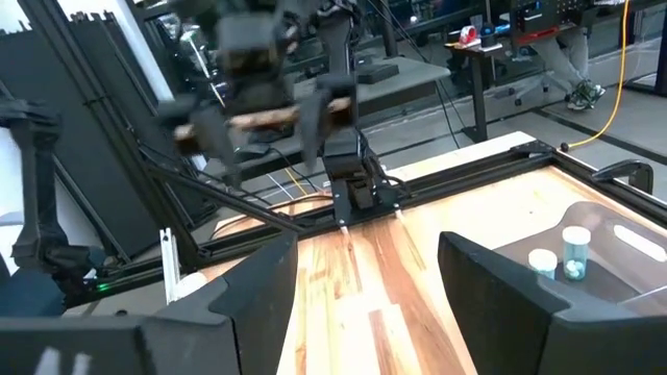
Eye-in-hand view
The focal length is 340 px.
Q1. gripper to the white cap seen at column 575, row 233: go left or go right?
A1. Going by the photo, right.

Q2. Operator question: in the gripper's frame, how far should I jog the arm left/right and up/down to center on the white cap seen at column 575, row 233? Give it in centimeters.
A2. It's 25.9 centimeters to the right and 13.2 centimeters down.

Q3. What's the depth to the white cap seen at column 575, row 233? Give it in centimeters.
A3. Around 38.7 centimeters.

